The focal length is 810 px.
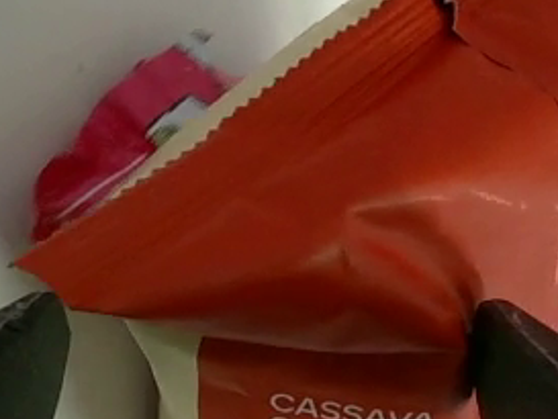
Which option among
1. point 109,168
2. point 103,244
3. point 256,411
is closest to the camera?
point 103,244

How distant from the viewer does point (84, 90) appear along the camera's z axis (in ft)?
0.657

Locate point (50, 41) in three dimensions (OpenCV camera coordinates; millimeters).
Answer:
(-53, -39, 188)

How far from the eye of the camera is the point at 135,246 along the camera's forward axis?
0.122 meters

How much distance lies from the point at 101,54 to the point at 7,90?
0.031m

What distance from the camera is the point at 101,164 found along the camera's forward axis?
7.46 inches

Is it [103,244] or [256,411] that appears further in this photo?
[256,411]

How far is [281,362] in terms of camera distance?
13.9 centimetres

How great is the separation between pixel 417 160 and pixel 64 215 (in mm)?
93

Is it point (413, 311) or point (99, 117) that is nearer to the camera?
point (413, 311)

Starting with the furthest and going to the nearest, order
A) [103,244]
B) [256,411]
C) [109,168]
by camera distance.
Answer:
1. [109,168]
2. [256,411]
3. [103,244]

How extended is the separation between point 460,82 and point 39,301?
81 mm

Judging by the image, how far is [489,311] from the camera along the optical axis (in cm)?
13.3

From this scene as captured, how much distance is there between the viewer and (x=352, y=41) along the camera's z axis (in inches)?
5.20

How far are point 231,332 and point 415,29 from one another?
2.31 inches

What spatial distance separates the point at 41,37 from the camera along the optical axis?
7.31 inches

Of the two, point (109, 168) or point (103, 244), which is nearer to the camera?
point (103, 244)

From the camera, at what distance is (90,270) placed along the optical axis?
122mm

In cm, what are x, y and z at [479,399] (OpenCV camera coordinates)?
(3.5, 3.3, 13.8)

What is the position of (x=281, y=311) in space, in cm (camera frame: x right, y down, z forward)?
(0.0, 1.6, 12.5)

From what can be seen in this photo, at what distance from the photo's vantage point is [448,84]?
0.133 meters

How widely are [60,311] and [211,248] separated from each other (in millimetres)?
42

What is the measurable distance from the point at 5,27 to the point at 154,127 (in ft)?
0.132
